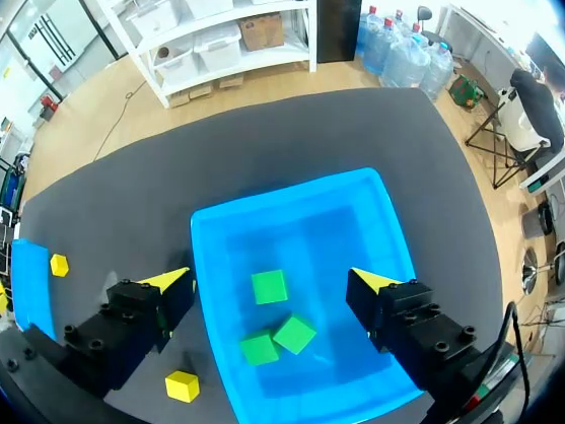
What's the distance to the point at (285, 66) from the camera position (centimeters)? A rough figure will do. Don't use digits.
One hundred thirty centimetres
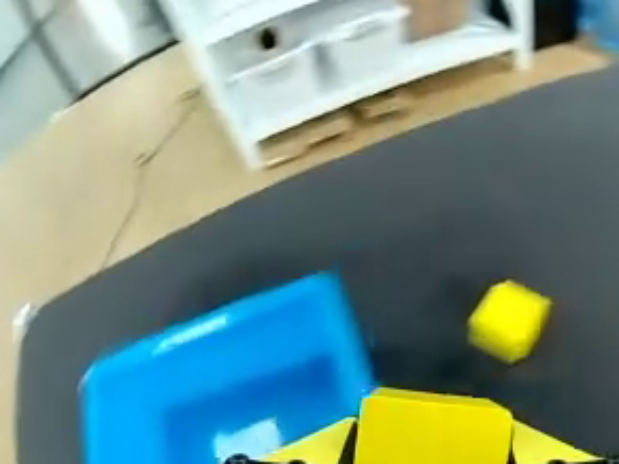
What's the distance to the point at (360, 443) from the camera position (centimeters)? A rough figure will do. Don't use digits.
Nine centimetres
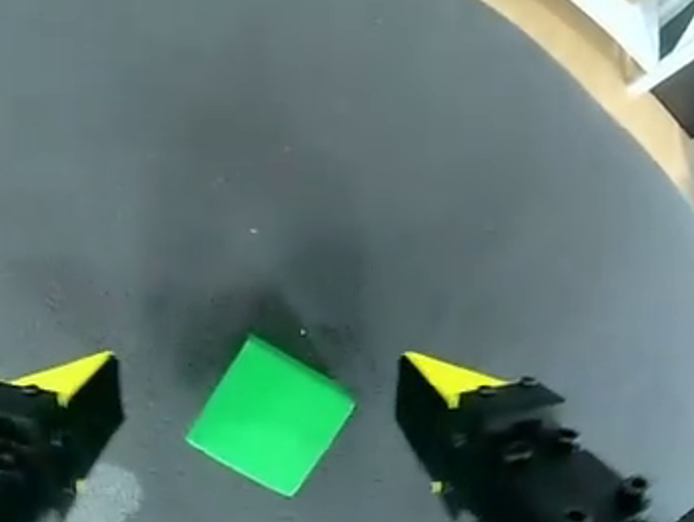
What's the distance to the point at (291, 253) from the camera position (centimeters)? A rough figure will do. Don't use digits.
Twelve centimetres
